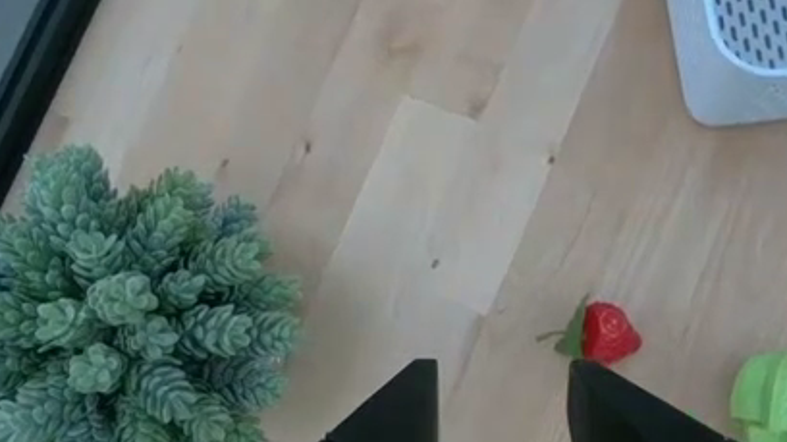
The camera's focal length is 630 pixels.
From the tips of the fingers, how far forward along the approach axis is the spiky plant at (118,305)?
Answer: 10.0 cm.
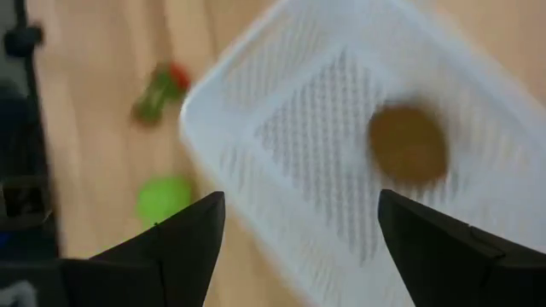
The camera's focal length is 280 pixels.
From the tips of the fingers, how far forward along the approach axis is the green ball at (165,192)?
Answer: 11.7 cm.
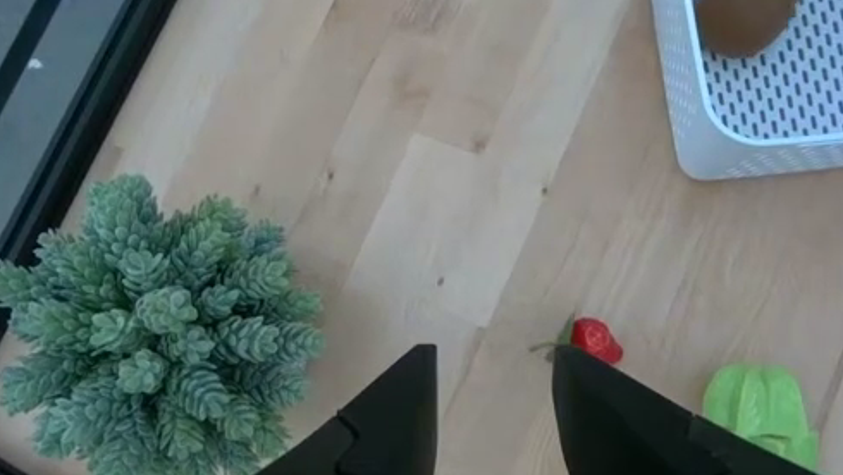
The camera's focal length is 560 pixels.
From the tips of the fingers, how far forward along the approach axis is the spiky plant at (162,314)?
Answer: 10.7 cm.
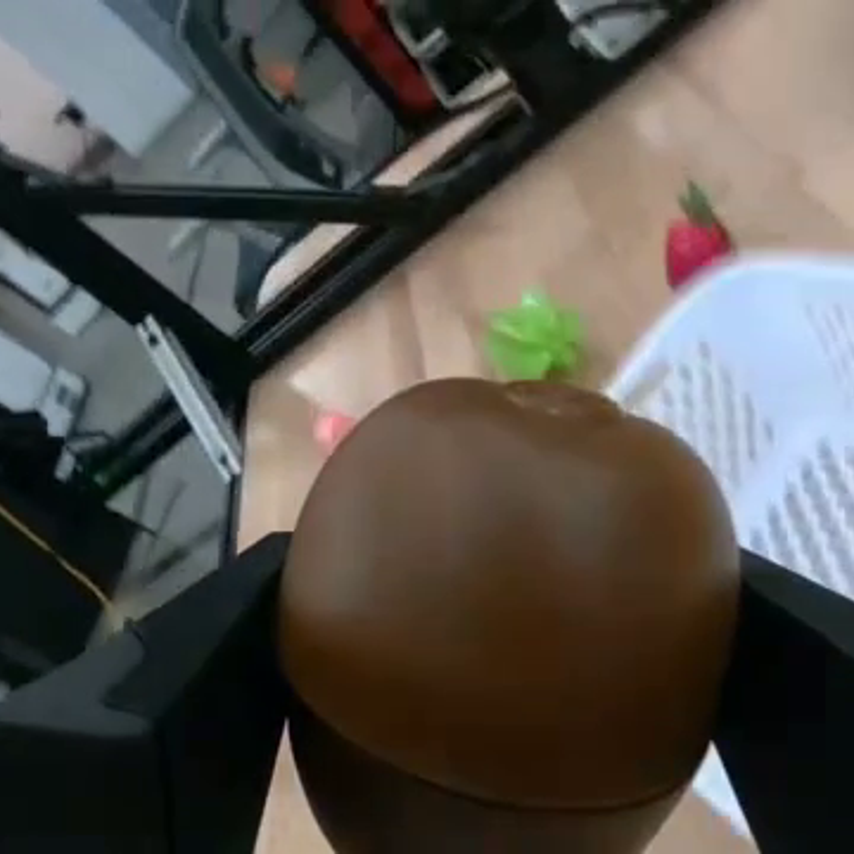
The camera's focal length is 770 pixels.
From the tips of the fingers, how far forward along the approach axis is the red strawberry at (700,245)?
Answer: 28.8 cm.
